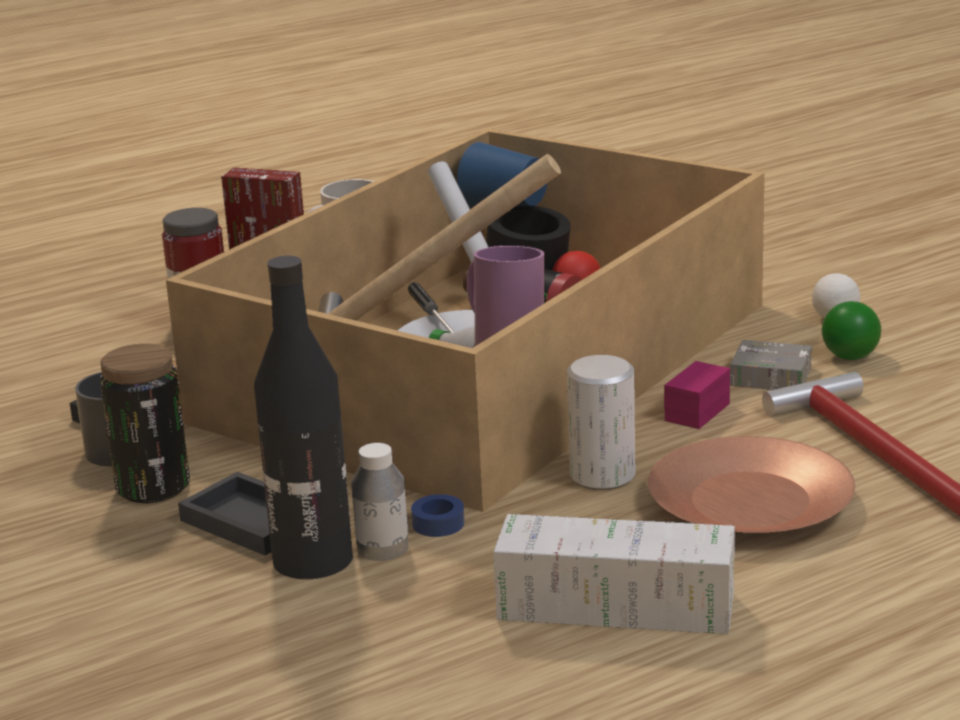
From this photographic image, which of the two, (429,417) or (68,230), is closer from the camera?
(429,417)

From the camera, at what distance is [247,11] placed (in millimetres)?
3804

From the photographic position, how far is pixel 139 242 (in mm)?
2571

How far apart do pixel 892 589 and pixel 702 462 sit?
277 millimetres

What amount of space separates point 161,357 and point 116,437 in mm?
92

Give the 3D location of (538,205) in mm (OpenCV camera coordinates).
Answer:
(75, -199, 2392)

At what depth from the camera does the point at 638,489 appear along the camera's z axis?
1.848 m

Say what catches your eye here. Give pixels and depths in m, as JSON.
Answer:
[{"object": "plate", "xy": [751, 483], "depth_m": 1.840}, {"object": "can", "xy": [601, 422], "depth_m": 1.815}]

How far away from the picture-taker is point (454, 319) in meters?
2.217

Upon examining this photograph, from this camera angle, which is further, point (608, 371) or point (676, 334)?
point (676, 334)

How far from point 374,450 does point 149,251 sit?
91.8 centimetres

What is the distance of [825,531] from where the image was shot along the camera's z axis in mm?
1754

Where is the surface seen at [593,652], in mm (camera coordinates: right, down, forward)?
(97, 250, 1585)

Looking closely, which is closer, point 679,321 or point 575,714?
point 575,714

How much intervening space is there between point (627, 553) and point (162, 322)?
904mm

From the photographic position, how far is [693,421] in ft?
6.441

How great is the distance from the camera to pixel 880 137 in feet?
9.339

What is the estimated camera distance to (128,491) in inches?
73.31
